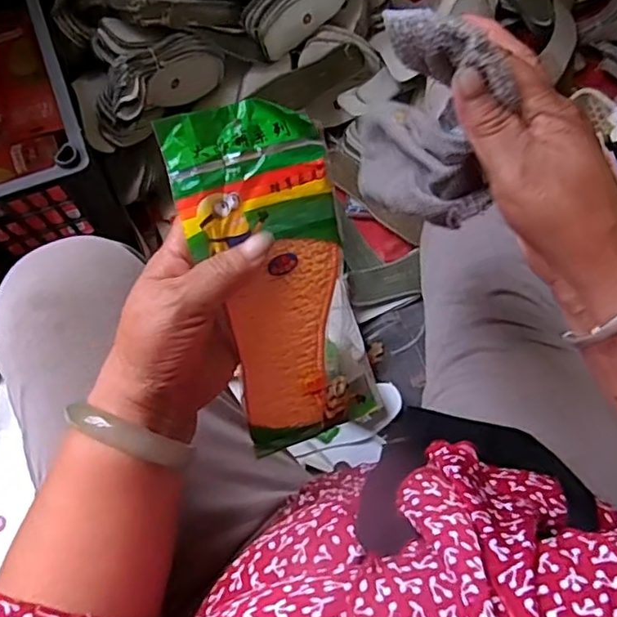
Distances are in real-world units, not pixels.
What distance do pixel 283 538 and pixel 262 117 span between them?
229 millimetres

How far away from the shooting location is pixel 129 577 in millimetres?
295

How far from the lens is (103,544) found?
0.288 m

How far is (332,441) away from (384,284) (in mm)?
241

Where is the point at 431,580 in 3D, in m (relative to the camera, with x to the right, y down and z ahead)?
(0.050, 0.109, 0.242)

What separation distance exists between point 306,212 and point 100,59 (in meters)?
0.607

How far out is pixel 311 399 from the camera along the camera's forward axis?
0.366 meters

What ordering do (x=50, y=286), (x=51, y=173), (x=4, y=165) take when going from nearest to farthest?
1. (x=50, y=286)
2. (x=51, y=173)
3. (x=4, y=165)

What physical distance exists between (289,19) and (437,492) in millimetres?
801

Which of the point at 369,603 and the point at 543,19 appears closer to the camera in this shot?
the point at 369,603

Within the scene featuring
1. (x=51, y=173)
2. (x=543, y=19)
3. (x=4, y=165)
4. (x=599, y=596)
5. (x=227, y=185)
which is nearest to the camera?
(x=599, y=596)

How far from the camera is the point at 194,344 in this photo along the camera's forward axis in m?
0.294

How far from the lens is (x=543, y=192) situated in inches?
9.97

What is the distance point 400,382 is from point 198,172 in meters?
0.599

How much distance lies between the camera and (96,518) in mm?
290

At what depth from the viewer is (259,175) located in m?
0.308

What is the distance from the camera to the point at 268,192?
12.22 inches

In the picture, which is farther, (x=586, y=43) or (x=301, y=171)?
(x=586, y=43)

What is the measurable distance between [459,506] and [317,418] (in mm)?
119

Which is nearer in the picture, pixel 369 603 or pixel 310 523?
pixel 369 603

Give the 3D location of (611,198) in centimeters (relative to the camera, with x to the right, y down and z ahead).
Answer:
(13.3, -4.8, 25.5)

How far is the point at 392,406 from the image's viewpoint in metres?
0.778

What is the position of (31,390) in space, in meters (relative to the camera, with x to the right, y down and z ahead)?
(-0.182, 0.053, 0.383)
